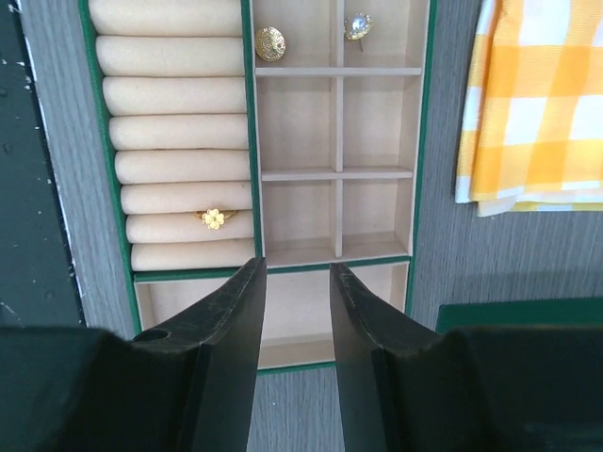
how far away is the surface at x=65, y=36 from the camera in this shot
~6.6 inches.
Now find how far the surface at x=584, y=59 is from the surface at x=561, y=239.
~4.4 inches.
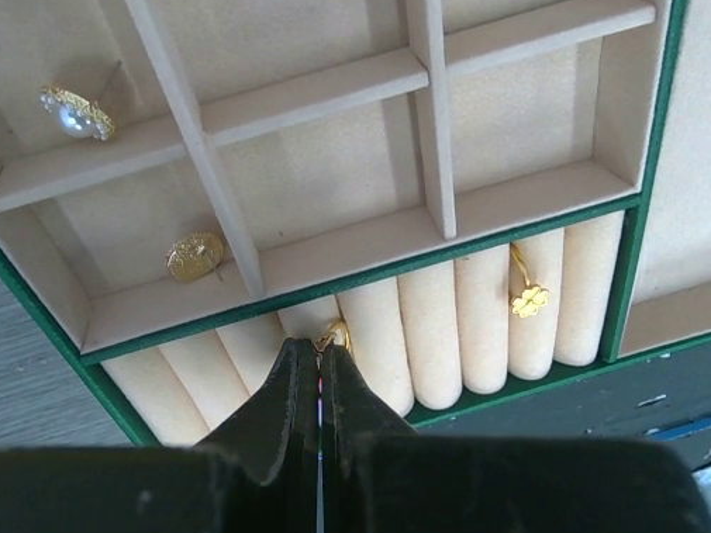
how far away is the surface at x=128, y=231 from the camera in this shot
~5.2 inches.
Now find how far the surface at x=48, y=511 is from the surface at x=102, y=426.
~6.7 inches.
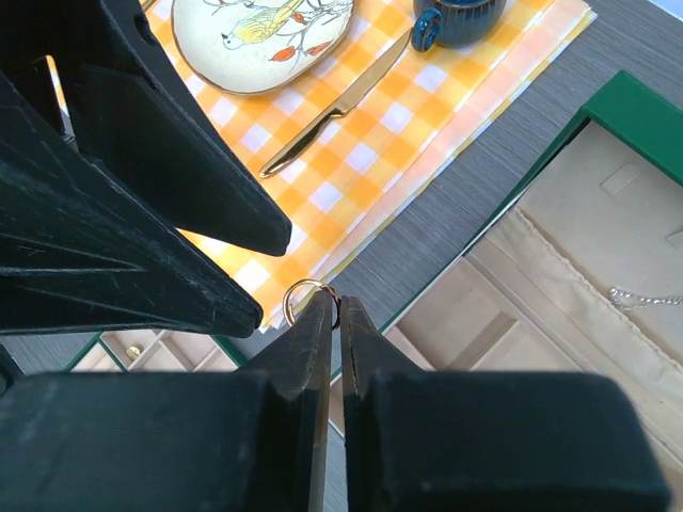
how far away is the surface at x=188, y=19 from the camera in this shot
~17.8 inches.
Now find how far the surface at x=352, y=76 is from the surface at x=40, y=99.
~13.5 inches.
